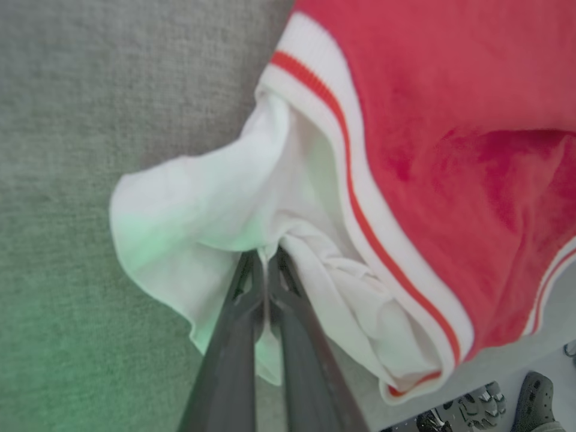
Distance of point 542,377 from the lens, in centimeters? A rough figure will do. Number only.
78
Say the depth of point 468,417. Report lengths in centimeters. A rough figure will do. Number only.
49
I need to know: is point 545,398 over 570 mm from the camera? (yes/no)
Yes
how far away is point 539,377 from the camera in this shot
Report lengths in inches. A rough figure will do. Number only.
31
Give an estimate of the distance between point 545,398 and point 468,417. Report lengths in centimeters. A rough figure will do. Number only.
46
